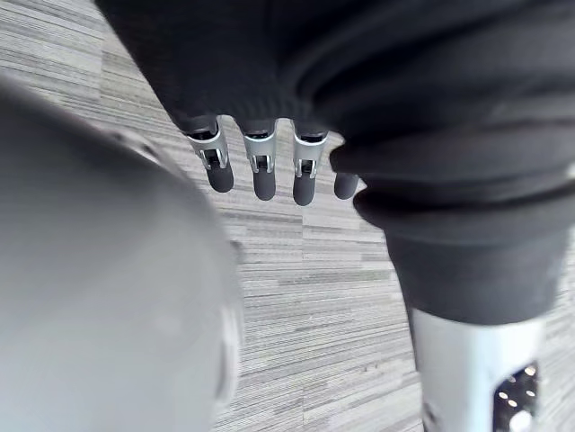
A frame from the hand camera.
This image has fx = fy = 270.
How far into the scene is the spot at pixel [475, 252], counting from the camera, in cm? Approximately 5.8 cm.
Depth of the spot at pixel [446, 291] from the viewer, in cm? I'd say 6.4 cm.
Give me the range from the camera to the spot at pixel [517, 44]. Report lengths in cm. I'd say 4.3 cm.
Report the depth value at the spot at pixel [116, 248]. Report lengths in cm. About 10.8 cm from the camera.
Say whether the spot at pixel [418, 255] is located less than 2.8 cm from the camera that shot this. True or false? false
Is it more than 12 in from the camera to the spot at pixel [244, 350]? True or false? true
